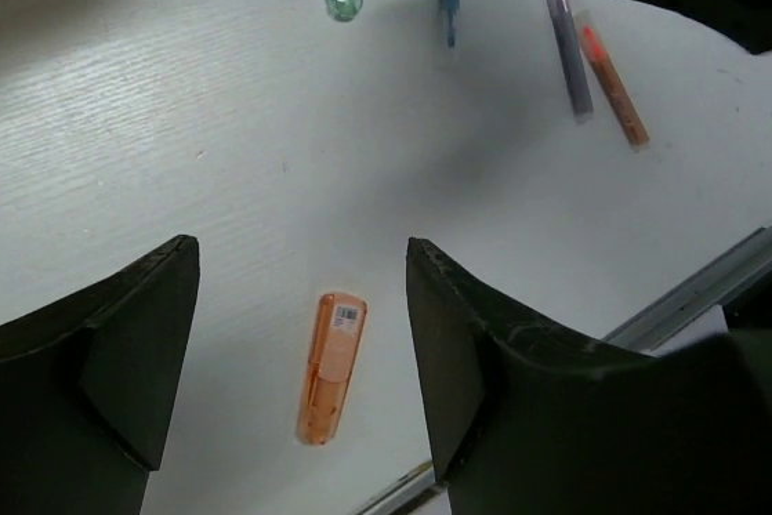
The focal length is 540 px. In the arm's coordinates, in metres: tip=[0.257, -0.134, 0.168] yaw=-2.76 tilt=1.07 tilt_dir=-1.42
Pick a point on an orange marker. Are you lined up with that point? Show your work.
Orange marker: pixel (334, 341)
Where the gripper would land if it went straight down: (199, 255)
Error right in the image ≈ 0.075 m
Error up in the image ≈ -0.049 m
Image right, in the arm's axes = (cos(yaw), sin(yaw)) = (cos(-2.76), sin(-2.76)) = (-0.928, -0.372)
Image up, in the arm's axes = (-sin(yaw), cos(yaw)) = (0.372, -0.928)
Move = error right × image right + error up × image up = 0.075 × (-0.928, -0.372) + (-0.049) × (0.372, -0.928) = (-0.088, 0.018) m
Goal = tip + move = (0.257, -0.134) + (-0.088, 0.018) = (0.169, -0.116) m
Length of the move = √((-0.088)² + 0.018²) = 0.090 m
Lined up (within 0.02 m)? 0.090 ≥ 0.02, so no
